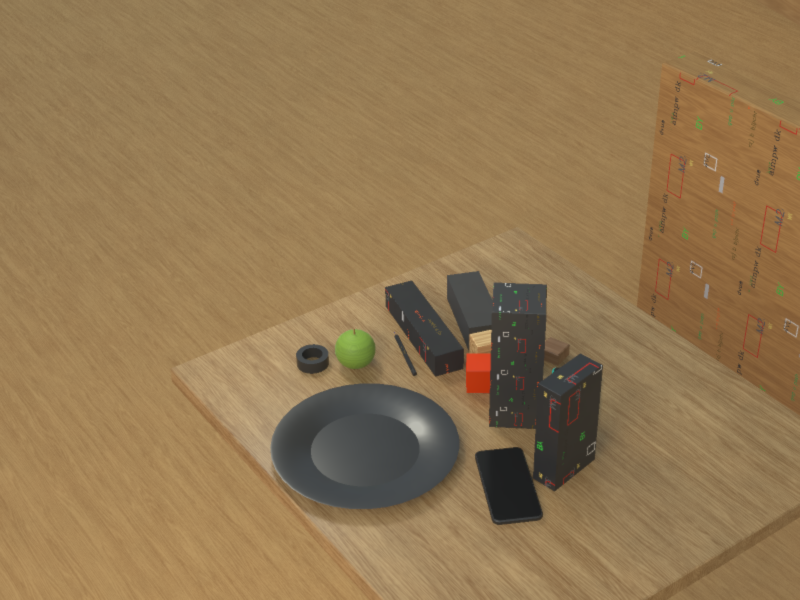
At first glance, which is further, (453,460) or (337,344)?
(337,344)

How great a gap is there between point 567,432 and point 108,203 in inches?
102.25

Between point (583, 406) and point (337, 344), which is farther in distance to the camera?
point (337, 344)

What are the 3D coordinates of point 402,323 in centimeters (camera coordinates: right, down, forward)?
(0.4, 3.7, 208.1)

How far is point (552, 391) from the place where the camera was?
1.69 meters

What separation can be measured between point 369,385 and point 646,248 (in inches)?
60.64

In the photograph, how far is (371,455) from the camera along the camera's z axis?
1844mm

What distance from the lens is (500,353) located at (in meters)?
1.81

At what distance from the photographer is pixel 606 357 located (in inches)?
79.68

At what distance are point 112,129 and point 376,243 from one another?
1.17 meters

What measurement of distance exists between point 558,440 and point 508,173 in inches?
97.73

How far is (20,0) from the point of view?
17.666 feet

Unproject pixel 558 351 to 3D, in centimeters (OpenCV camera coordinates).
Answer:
(24.3, 7.9, 200.3)

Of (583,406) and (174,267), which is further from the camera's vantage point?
(174,267)

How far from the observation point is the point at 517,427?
1890mm

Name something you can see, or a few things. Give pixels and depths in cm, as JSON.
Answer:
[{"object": "box", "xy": [516, 353], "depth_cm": 181.3}]

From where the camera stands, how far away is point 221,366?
2.02 m

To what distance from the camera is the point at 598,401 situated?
5.803 ft
